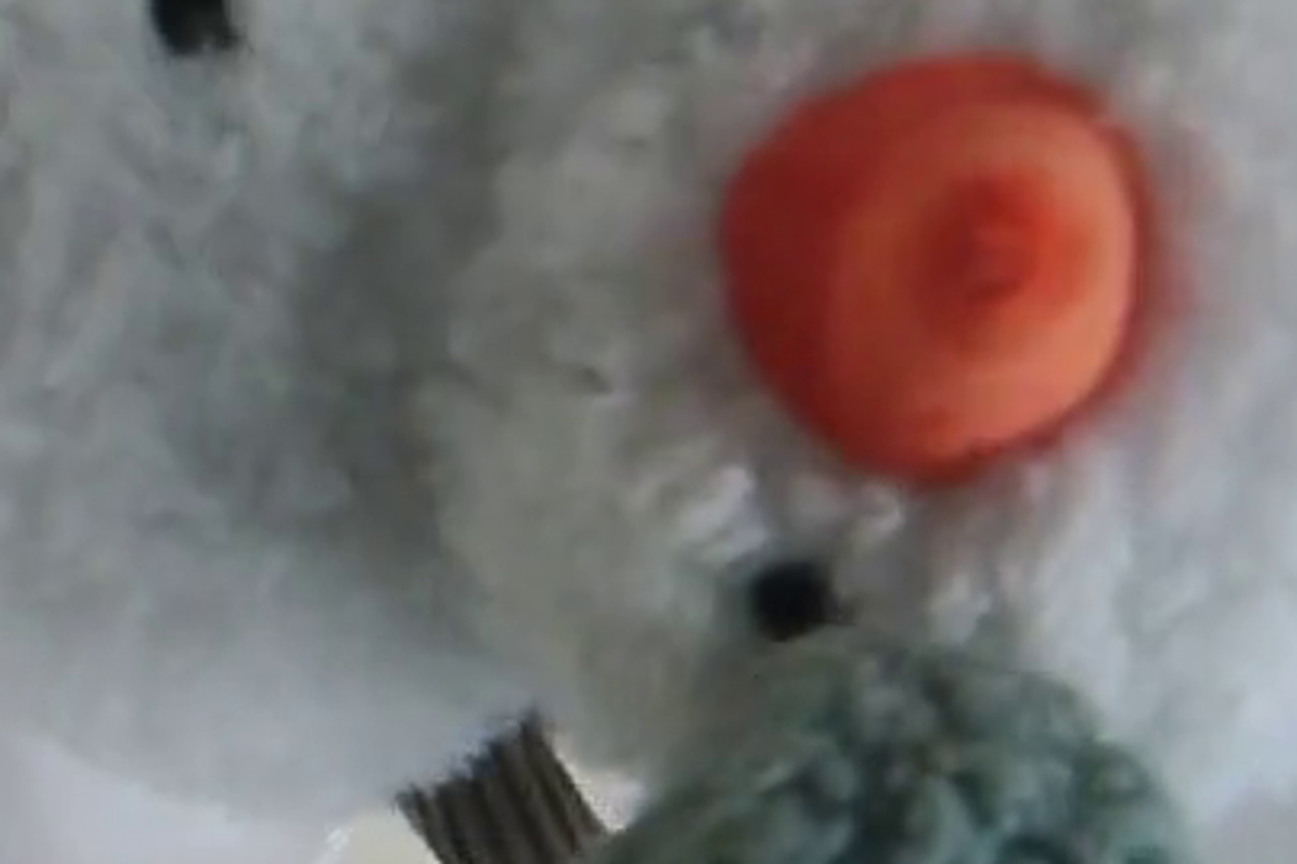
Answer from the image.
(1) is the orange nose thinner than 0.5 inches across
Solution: no
